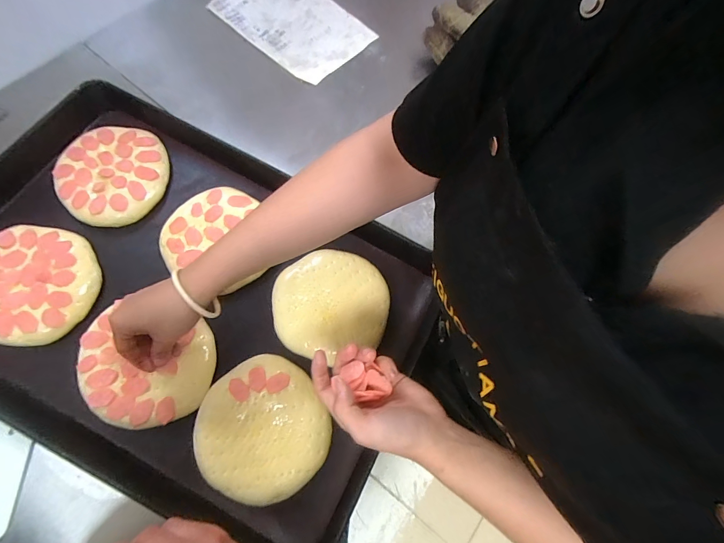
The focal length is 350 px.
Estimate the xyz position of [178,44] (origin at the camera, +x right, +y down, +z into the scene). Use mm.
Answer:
(-308, -382, 595)

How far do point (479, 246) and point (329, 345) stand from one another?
0.28 m

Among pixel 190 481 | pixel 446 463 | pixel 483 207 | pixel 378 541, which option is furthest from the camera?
pixel 378 541

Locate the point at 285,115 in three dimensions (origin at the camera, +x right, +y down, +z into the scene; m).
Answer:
(-0.127, -0.259, 0.587)

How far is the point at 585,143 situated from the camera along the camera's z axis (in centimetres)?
18.0

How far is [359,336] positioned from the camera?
1.517 ft

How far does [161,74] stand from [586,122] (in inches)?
24.99

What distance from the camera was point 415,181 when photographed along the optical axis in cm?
32.5

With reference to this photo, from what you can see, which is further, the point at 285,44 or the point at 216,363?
the point at 285,44

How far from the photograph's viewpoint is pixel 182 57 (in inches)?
22.95

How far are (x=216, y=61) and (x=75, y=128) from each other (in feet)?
0.78

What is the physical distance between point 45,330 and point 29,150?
258 mm

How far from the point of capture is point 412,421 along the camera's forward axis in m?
0.29

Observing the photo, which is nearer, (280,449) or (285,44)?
(280,449)

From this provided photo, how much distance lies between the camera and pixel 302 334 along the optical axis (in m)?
0.45

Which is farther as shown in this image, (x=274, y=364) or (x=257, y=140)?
(x=257, y=140)

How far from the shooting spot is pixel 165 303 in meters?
0.34

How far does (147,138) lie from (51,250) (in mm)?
195

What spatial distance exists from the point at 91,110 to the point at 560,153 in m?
0.61

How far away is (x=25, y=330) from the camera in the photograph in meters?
0.42

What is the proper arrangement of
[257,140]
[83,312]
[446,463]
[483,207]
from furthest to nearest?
[257,140], [83,312], [446,463], [483,207]

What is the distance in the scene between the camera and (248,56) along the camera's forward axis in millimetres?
596

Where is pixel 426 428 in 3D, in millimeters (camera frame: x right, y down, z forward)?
(53, 130, 292)
